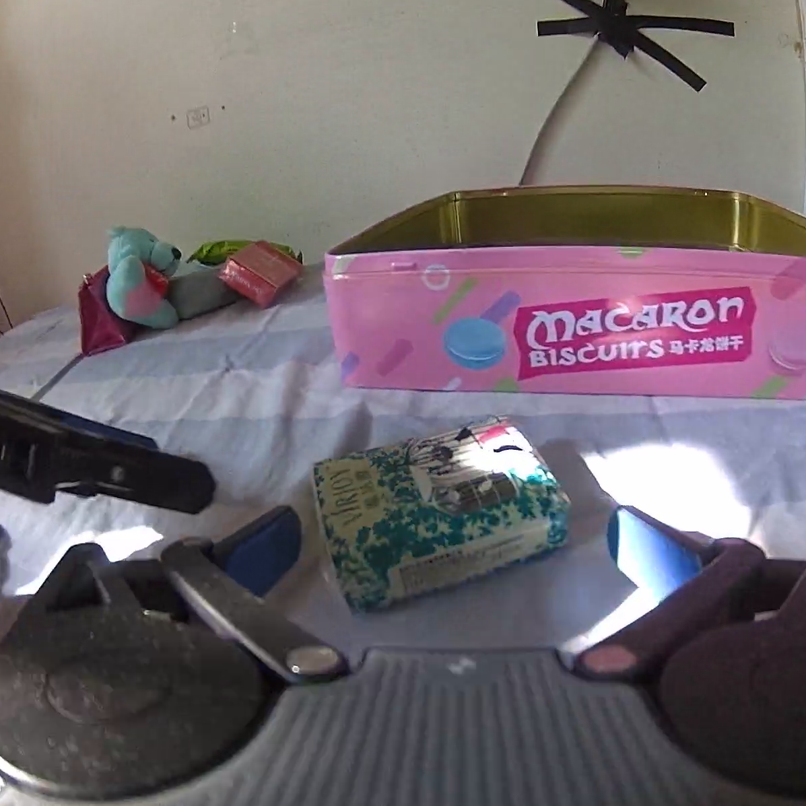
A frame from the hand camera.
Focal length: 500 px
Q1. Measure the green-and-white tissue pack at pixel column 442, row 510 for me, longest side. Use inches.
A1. Approximately 2.8 inches.

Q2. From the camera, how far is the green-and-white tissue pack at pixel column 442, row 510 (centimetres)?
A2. Roughly 14.7 centimetres from the viewpoint.

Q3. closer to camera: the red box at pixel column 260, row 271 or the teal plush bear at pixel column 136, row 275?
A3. I'd say the teal plush bear.

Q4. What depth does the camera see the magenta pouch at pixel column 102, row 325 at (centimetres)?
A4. That's 36.5 centimetres.

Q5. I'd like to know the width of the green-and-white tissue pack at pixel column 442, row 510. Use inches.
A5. Maybe 1.9 inches.

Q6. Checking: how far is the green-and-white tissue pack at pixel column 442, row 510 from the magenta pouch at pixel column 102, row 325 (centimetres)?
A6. Looks like 39.8 centimetres.

